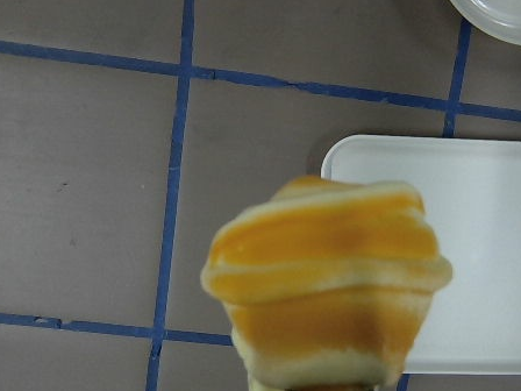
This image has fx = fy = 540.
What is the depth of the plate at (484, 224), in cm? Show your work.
Physical span ≈ 22.4 cm
Edges: (478, 372), (488, 141)
Apparent span = √((488 - 478)² + (372 - 141)²) = 231 px
Distance = focal length · physical span / apparent span = 540 · 22.4 / 231 = 52.4 cm
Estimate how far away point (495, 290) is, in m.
0.516
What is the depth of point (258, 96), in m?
0.472
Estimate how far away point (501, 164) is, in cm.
49.4
